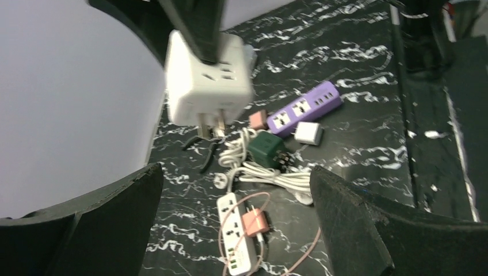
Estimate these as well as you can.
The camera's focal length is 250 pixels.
- lateral correction for the small white charger located at (210, 93): left
- measured fingertip distance to the white power strip located at (241, 257) (centimeters): 38
